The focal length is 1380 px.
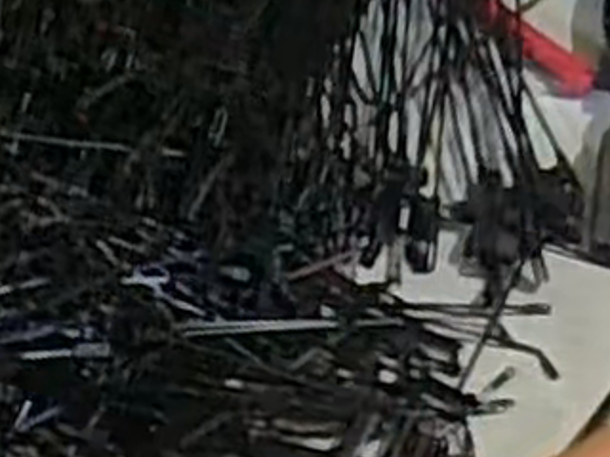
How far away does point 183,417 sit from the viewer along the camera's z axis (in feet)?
1.277

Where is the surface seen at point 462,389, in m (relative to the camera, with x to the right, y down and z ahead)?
(0.046, 0.047, 0.405)

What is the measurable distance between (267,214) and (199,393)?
66mm

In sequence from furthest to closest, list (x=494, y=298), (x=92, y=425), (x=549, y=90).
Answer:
(x=549, y=90) > (x=494, y=298) > (x=92, y=425)

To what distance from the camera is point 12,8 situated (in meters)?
0.436

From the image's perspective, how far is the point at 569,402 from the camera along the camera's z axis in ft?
1.317

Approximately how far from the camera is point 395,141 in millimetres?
477

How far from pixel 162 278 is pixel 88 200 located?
0.031 m

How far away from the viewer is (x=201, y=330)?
1.308 ft

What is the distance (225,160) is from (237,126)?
1.4 centimetres

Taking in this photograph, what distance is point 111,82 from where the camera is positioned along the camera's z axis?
42.7 cm

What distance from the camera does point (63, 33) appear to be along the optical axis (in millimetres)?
433

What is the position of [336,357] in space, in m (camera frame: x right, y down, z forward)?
(0.009, 0.038, 0.409)

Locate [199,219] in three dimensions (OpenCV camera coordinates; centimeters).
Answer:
(-3.2, -0.3, 41.8)

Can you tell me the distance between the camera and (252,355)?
402 mm

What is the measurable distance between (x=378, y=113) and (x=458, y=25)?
5.9 centimetres

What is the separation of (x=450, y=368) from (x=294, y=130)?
9.8 cm

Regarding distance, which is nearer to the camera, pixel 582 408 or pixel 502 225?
pixel 582 408

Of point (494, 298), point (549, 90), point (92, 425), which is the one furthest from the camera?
point (549, 90)

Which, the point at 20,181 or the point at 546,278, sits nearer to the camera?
the point at 20,181

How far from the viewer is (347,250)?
440 mm

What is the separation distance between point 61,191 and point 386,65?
0.161 m
